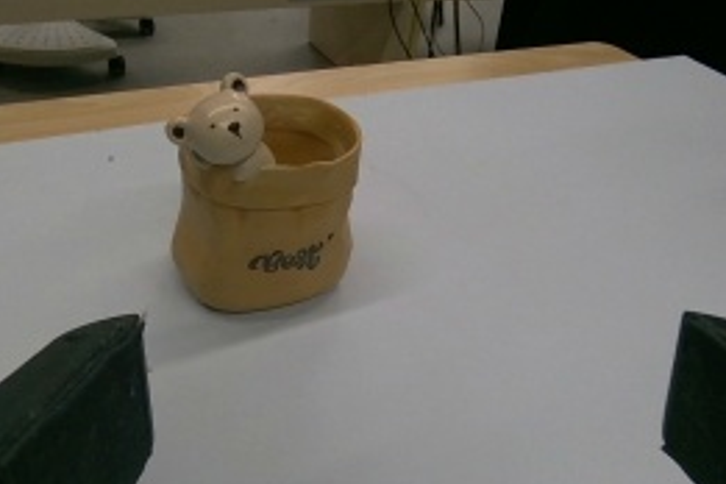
Q: How wide is the tan sack-shaped cup where the fingers would close on it?
A: roughly 0.072 m
Q: How far is the tan sack-shaped cup from me, looking through this camera?
A: Around 0.242 m.
